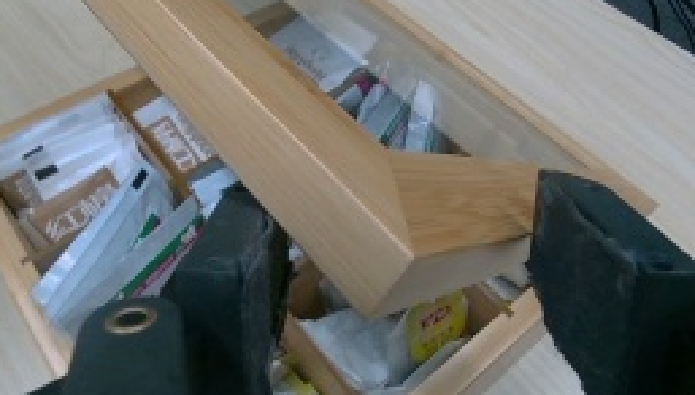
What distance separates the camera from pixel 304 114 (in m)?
0.093

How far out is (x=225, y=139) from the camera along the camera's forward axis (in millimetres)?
92

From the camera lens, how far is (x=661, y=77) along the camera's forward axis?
433 millimetres

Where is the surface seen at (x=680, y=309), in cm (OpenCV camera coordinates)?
(3.9, 1.3, 6.8)

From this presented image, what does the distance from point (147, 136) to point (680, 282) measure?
282 mm

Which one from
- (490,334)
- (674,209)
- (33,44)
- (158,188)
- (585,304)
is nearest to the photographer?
(585,304)

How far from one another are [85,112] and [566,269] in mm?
267

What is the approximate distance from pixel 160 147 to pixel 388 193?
0.802ft

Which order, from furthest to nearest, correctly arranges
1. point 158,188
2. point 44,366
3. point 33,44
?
1. point 33,44
2. point 44,366
3. point 158,188

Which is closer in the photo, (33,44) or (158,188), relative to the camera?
(158,188)

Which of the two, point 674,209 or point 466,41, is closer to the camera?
point 674,209

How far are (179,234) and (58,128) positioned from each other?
0.094m

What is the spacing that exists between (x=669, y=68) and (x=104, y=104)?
0.398 metres

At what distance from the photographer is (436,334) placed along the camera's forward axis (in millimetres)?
243

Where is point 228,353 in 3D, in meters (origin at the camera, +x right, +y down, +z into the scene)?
(-0.015, 0.019, 0.073)

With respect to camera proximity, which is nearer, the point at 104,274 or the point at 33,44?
the point at 104,274

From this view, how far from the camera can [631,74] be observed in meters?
0.434

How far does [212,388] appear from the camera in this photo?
0.074m

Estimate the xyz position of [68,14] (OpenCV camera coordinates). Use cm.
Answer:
(-21.3, -14.0, 44.7)

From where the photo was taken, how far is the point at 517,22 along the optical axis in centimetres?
46.3

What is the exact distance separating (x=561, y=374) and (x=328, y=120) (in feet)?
0.823

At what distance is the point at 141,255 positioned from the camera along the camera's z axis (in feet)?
0.781

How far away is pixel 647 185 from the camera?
0.373 metres
